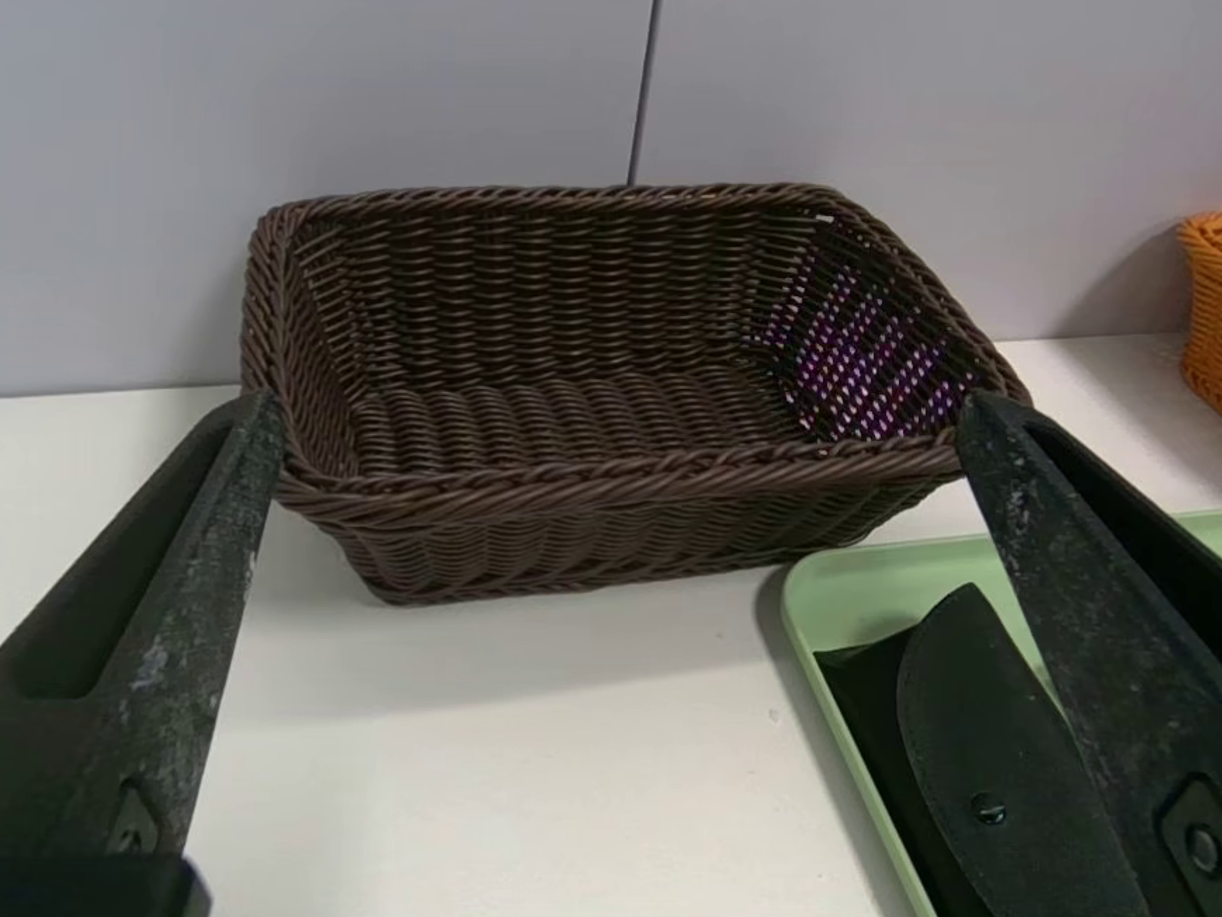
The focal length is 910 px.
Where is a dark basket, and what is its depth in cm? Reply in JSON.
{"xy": [603, 500], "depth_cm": 29.8}
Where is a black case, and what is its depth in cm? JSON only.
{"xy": [995, 768], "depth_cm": 30.1}
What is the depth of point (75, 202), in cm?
40.3
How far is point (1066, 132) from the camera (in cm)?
47.2
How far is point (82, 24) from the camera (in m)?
0.356
